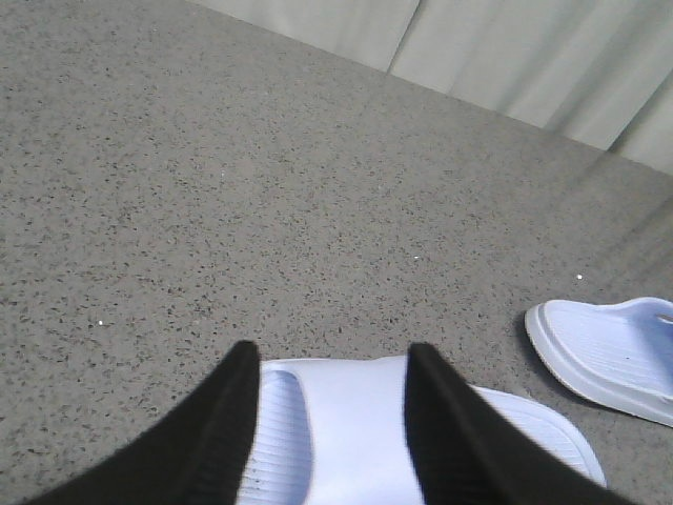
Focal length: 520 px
To center the gripper on the slipper @ x=608, y=351, go left or right?

Right

fingertips to the slipper @ x=608, y=351, forward component along the tool axis only? (Unit: m) Round it.

0.23 metres

